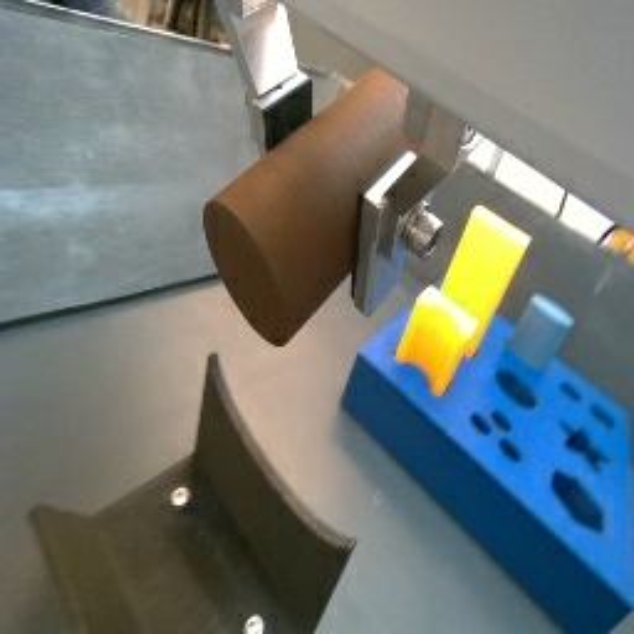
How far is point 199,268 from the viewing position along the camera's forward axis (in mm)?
416

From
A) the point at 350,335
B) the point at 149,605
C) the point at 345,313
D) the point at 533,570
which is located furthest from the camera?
the point at 345,313

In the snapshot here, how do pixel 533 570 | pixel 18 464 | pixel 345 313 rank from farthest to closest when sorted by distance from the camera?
pixel 345 313, pixel 533 570, pixel 18 464

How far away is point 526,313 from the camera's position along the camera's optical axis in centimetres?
41.5

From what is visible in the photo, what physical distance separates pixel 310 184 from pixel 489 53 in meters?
0.062

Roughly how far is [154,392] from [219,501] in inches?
3.71

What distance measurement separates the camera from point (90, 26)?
372 millimetres

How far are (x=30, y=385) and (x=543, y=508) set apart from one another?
38.0 cm

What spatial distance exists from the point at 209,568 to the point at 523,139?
231 millimetres

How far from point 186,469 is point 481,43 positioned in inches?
10.09

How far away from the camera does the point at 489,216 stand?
1.170ft

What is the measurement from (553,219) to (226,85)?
433 millimetres

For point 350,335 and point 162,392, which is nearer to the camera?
point 162,392

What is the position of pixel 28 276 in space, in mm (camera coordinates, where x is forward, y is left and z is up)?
(309, 227, 25)

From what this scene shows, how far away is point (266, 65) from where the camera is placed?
141 mm

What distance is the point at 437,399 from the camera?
330 mm

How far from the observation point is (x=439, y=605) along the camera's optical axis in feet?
0.872

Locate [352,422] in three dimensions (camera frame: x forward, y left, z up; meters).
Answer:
(0.357, -0.040, -0.073)

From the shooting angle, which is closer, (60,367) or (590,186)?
(590,186)

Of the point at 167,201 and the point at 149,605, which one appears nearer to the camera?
the point at 149,605

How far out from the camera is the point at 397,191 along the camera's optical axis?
119mm

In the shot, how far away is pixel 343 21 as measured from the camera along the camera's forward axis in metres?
0.083

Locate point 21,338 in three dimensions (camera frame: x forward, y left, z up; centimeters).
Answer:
(29.9, 22.6, -1.2)
